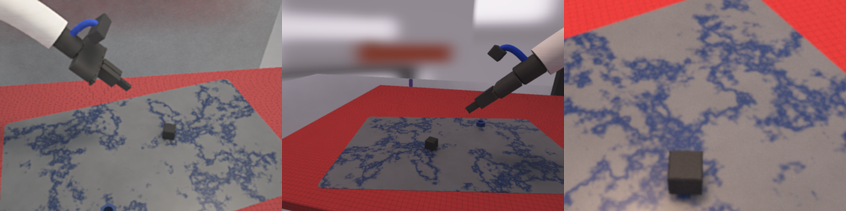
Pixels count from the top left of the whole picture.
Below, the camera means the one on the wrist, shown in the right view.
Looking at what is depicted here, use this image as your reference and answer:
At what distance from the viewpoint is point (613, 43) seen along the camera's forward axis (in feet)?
1.446

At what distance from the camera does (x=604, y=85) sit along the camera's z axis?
1.279 feet

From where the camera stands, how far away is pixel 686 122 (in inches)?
14.09

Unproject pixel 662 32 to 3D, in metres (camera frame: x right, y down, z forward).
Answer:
(-0.060, -0.101, 0.459)

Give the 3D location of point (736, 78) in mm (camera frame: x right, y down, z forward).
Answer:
(36, -32, 405)

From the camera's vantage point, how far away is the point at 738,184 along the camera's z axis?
1.021 ft

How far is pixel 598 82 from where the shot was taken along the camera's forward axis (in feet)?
1.289

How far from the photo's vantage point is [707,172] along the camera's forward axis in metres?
0.318

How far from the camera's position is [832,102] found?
384 millimetres

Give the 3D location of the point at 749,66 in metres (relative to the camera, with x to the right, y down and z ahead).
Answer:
(0.054, -0.047, 0.418)

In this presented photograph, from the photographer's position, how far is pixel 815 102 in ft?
1.258

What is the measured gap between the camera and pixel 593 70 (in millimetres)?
406
